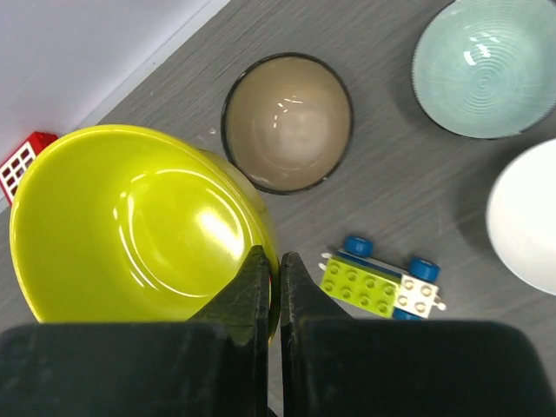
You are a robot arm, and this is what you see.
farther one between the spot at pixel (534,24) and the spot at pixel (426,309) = The spot at pixel (426,309)
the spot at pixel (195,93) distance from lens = 43 cm
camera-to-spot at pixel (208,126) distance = 43 cm
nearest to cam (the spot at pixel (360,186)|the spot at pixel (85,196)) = The spot at pixel (85,196)
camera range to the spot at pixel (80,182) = 16 cm
